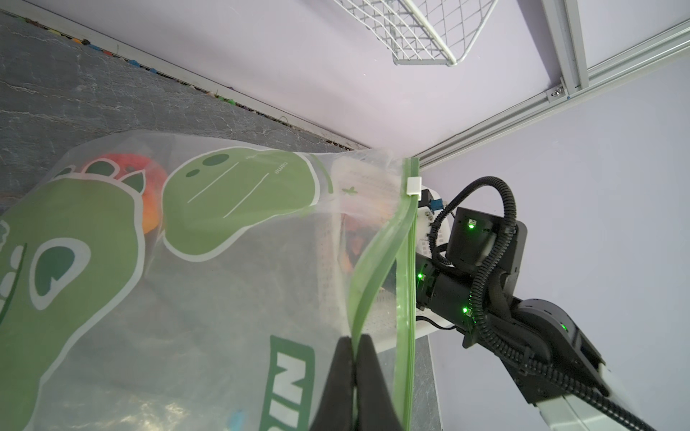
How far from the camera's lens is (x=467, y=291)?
0.239 meters

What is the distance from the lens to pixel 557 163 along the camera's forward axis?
49.8cm

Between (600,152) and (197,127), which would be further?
(600,152)

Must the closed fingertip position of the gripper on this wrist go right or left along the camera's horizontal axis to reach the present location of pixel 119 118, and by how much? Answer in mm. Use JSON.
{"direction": "left", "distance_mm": 266}

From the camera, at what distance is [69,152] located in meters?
0.245

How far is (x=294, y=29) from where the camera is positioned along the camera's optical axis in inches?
13.18

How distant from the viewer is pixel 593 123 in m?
0.462

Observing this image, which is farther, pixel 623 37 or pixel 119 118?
pixel 623 37

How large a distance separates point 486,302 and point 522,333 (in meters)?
0.033

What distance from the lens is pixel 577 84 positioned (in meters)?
0.444

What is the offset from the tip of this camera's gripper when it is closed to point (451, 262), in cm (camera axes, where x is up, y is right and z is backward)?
(0.2, 10.8, -15.7)

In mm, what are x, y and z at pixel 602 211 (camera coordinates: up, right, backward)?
(2, 471, -447)

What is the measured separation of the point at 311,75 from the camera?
1.330 ft

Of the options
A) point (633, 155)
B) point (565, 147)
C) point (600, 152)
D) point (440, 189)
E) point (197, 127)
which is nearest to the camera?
point (197, 127)

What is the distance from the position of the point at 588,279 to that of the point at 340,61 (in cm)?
58.1

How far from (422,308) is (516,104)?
493 mm

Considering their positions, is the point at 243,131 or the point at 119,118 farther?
the point at 243,131

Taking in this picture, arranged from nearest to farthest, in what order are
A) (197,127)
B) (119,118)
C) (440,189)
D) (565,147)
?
(119,118), (197,127), (565,147), (440,189)

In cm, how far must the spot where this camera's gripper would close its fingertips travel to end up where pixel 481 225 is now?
19.5

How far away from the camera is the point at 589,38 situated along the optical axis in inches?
15.19

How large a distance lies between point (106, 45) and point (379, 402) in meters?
0.444

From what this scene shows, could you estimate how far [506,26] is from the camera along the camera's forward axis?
0.359m

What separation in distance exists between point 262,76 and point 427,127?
0.376 m

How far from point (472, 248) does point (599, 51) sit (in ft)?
1.504

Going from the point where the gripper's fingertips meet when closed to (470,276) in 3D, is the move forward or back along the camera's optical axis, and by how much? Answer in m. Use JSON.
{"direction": "forward", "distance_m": 0.149}

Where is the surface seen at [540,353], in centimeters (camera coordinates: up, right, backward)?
(-10.2, 14.8, -18.6)

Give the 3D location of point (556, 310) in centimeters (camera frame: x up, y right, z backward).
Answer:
(-8.2, 18.6, -21.5)
